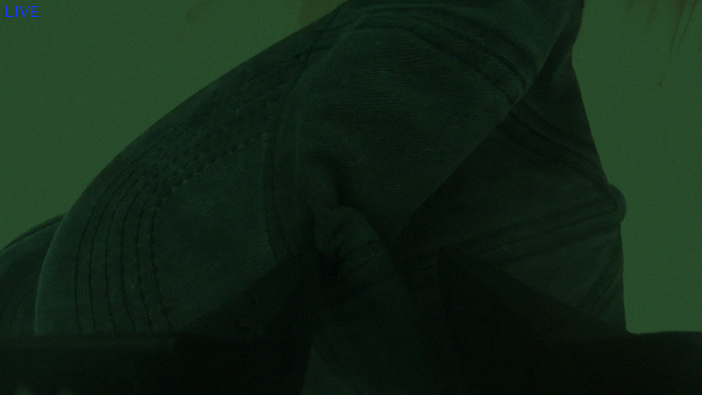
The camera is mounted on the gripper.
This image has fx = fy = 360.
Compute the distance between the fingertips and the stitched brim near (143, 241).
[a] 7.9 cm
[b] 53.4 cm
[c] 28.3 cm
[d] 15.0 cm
[a] 7.9 cm
